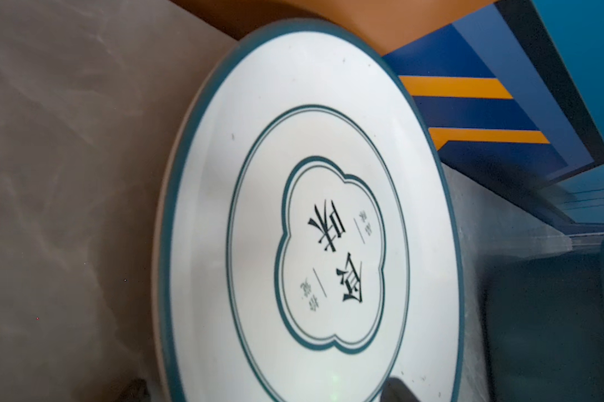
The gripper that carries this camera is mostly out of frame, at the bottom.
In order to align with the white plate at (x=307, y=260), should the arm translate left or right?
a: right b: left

a: right

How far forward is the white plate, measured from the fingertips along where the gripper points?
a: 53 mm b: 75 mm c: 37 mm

a: 53 mm

